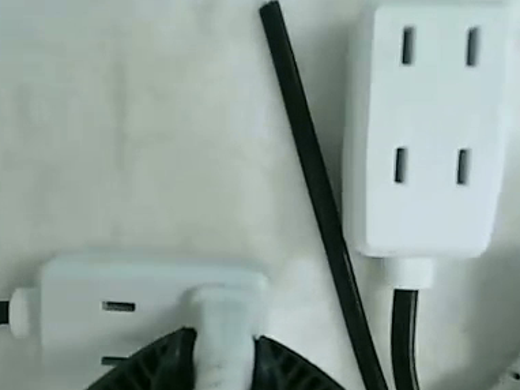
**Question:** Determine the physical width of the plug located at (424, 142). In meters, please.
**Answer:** 0.030 meters.

